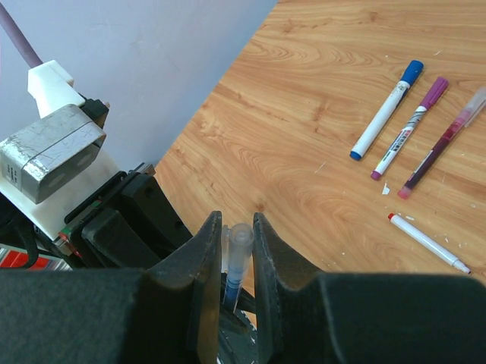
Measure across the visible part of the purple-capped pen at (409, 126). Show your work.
True size ≈ 13.9 cm
Opposite edges: (373, 178), (444, 79)
Size in pixels = √((444 - 373)² + (178 - 79)²) = 122 px
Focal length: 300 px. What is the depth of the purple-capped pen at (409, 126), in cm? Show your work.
Distance = focal length · true size / size in pixels = 300 · 13.9 / 122 = 34.2 cm
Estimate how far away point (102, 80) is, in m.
0.62
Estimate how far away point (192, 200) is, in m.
0.55
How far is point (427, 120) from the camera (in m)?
0.34
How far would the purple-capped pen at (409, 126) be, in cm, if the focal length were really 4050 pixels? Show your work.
Distance = focal length · true size / size in pixels = 4050 · 13.9 / 122 = 461.4 cm
